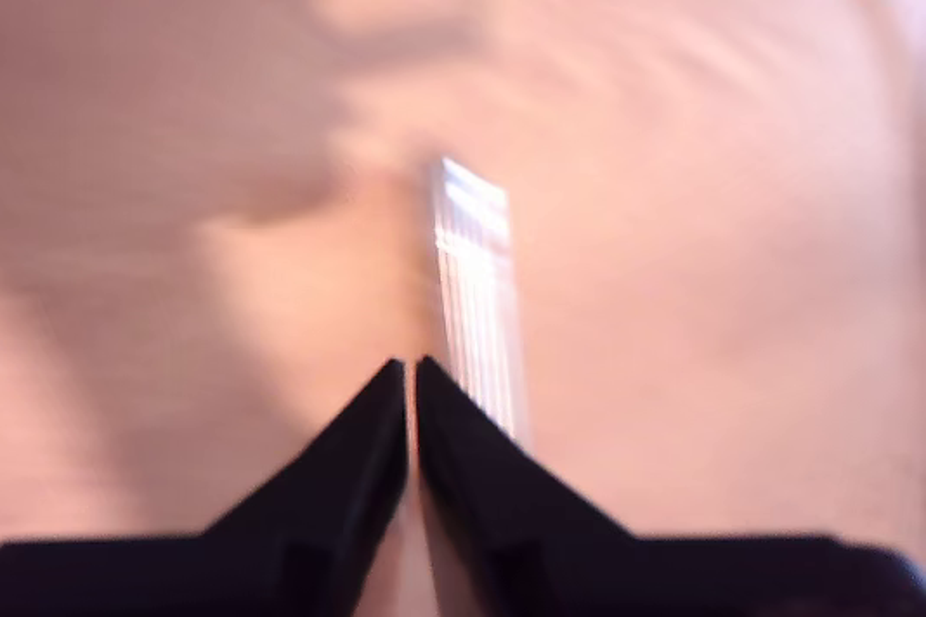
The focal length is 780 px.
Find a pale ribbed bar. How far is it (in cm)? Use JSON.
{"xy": [476, 298], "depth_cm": 24.7}
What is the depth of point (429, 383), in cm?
11.9
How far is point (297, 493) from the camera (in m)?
0.09
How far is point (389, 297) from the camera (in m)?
0.24
